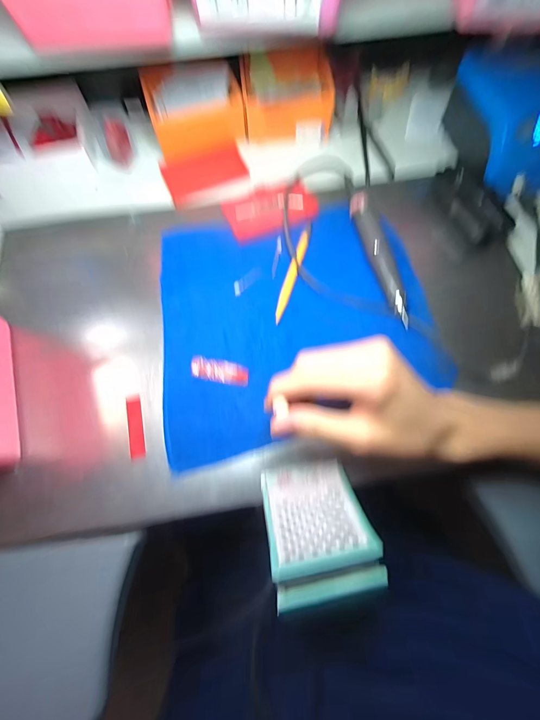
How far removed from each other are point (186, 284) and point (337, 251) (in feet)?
0.589

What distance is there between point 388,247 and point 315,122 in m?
0.227

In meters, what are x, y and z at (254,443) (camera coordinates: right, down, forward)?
(-0.015, 0.080, 0.290)

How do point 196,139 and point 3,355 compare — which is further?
point 196,139

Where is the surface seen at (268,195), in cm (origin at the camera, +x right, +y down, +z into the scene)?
(-0.2, -20.9, 38.7)

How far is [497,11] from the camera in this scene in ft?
0.904

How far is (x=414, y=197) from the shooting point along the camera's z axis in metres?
0.403

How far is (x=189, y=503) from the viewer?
271 mm

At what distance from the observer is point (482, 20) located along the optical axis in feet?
0.927

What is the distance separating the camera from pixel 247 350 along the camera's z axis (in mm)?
318

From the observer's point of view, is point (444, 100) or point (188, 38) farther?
point (444, 100)

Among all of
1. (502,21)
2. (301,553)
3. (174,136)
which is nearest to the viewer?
(301,553)

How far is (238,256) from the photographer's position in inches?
14.12

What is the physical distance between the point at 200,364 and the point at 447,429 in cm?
22.3

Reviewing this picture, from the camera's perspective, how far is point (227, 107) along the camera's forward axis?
416 mm

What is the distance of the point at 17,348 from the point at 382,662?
1.603 feet

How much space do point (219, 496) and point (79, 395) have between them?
0.254m

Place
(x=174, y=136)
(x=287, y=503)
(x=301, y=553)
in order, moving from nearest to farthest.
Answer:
(x=301, y=553) < (x=287, y=503) < (x=174, y=136)

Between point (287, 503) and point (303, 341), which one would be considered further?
point (303, 341)

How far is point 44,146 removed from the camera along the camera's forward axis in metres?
0.415

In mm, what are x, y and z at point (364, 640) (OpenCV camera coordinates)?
(92, 275, 299)

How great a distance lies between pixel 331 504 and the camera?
24.7 cm

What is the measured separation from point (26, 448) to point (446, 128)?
65.7cm
